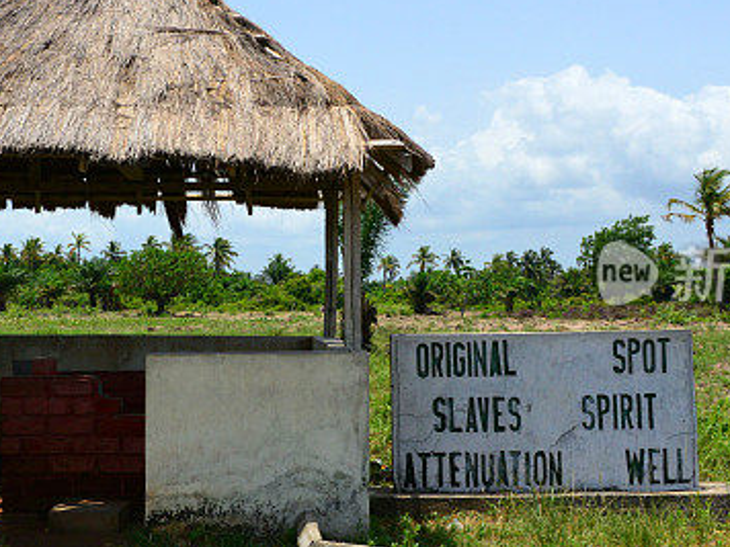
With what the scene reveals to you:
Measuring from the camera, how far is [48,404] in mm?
8031

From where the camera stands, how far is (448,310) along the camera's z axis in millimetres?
45502

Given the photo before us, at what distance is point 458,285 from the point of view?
158 feet

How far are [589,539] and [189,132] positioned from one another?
3533 mm

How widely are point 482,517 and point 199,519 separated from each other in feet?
6.54

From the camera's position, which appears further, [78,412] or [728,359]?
[728,359]

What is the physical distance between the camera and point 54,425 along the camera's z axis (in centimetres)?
804

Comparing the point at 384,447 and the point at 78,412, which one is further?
the point at 384,447

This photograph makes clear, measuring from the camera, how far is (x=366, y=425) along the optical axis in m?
7.51

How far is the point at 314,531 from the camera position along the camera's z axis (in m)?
6.85

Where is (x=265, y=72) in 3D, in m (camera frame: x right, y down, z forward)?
(-0.70, -1.41, 7.95)

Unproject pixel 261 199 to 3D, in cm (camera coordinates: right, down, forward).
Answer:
(-94, -67, 1022)

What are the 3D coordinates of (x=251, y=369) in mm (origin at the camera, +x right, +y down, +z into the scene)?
(-742, 625, 7367)

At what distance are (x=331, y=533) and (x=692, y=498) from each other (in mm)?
2647

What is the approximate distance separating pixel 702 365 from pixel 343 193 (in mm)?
14181

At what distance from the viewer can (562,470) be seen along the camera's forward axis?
845cm

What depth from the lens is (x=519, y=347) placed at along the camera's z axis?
8.51m

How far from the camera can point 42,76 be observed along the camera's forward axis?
749 centimetres

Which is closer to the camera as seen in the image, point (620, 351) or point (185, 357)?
point (185, 357)

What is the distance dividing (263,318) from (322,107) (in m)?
30.8

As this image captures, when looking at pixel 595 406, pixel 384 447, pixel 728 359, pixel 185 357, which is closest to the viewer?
pixel 185 357

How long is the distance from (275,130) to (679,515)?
147 inches

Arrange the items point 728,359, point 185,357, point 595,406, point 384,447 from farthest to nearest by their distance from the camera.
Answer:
point 728,359, point 384,447, point 595,406, point 185,357
